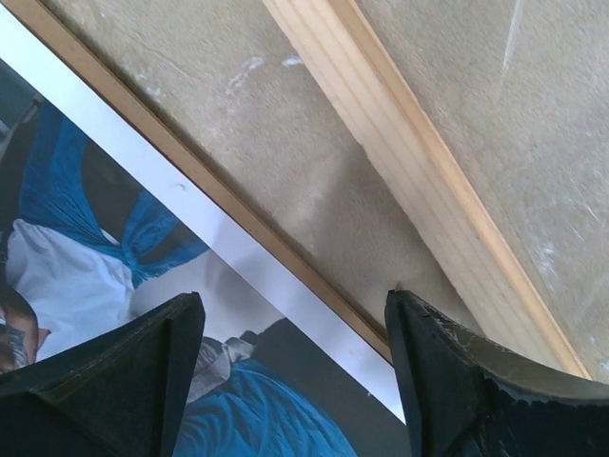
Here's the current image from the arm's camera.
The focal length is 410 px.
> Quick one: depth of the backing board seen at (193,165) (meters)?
Looks like 0.148 m.
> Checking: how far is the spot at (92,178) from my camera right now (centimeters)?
I'd estimate 16.0 cm.
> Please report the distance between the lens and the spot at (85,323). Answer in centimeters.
Looks like 18.8 cm.
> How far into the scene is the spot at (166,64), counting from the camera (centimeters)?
Looks like 14.1 cm.
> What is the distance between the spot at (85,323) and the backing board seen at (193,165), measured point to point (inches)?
It comes to 3.8 in.
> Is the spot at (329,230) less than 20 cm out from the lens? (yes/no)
yes
